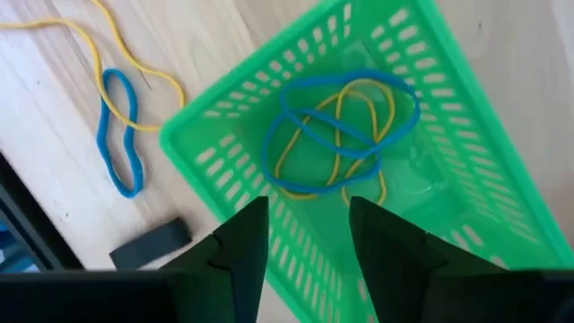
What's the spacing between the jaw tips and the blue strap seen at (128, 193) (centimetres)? 13.2 centimetres
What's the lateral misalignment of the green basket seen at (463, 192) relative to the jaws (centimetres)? 8.8 centimetres right
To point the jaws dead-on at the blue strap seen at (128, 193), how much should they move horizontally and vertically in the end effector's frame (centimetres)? 11.0 centimetres left, 2.8 centimetres down
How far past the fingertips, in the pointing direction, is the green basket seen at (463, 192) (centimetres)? 4.9 centimetres
